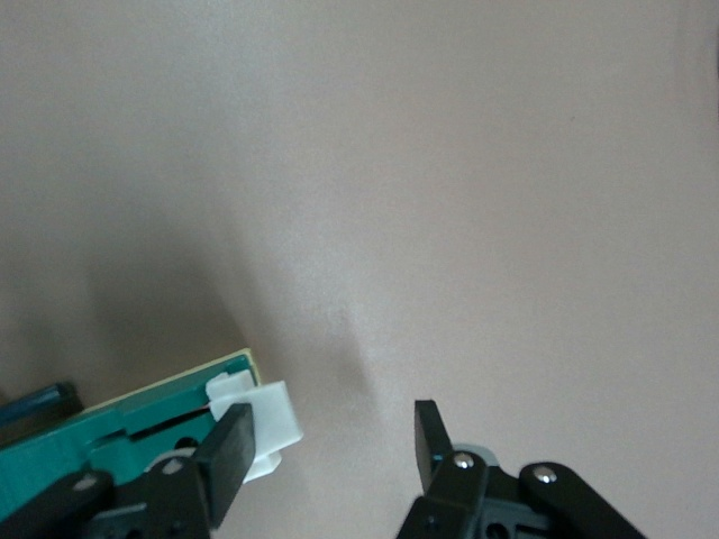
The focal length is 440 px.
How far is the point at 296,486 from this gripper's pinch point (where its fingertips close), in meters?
0.07

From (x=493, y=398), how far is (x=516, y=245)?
8.6 centimetres

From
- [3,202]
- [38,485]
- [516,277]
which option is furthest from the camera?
[516,277]

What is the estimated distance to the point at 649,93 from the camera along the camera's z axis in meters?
0.27

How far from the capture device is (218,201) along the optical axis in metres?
0.21

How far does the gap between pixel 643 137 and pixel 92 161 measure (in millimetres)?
311

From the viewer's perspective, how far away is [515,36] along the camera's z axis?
253mm

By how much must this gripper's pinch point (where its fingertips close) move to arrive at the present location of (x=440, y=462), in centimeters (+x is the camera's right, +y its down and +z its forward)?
(3.2, -0.9, -4.9)

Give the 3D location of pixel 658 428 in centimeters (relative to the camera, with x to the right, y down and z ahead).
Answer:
(18.1, 9.6, 26.3)

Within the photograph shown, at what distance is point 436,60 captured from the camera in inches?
9.48

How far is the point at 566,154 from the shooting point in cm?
25.7

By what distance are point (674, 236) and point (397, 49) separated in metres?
0.21

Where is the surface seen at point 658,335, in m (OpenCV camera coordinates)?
(0.183, 0.040, 0.266)

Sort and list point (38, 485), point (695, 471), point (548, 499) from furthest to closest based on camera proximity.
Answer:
1. point (695, 471)
2. point (38, 485)
3. point (548, 499)

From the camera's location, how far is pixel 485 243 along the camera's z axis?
24.2cm

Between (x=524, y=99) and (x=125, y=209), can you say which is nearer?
(x=125, y=209)

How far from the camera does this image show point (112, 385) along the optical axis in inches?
7.68

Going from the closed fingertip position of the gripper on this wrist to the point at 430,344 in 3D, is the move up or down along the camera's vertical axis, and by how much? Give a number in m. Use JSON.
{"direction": "up", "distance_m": 0.021}

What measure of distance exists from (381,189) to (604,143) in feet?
0.48

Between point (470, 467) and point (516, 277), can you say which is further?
point (516, 277)

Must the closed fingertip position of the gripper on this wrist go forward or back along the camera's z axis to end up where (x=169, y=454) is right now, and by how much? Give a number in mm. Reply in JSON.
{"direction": "back", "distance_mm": 22}

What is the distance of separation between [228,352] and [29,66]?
0.16 meters

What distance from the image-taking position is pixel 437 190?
23.7 cm

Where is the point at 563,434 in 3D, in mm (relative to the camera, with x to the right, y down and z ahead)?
(115, 93, 247)

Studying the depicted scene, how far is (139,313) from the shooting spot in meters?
0.20

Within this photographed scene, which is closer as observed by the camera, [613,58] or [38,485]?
[38,485]

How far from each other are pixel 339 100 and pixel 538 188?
0.12 meters
